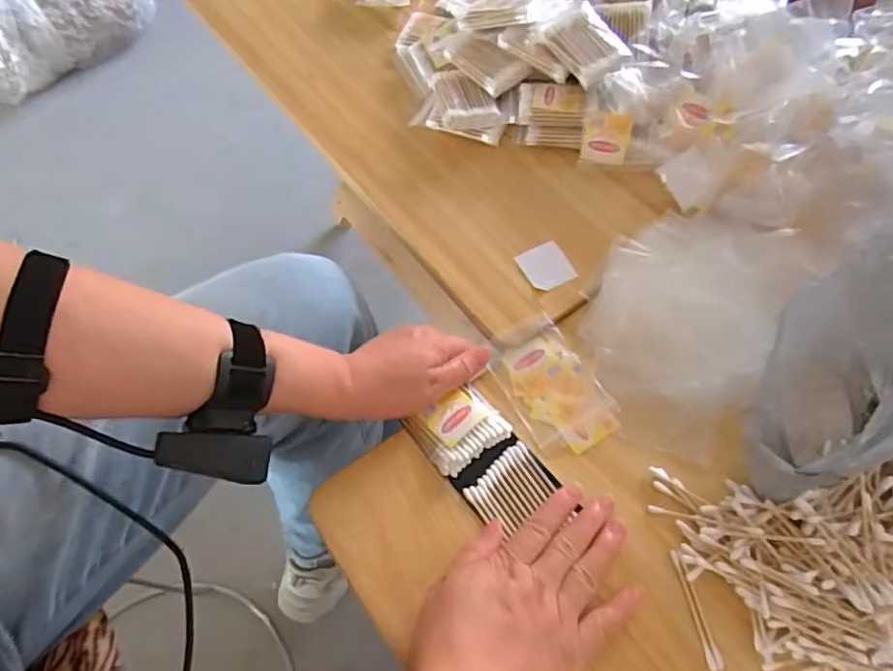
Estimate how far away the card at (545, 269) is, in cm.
50.5
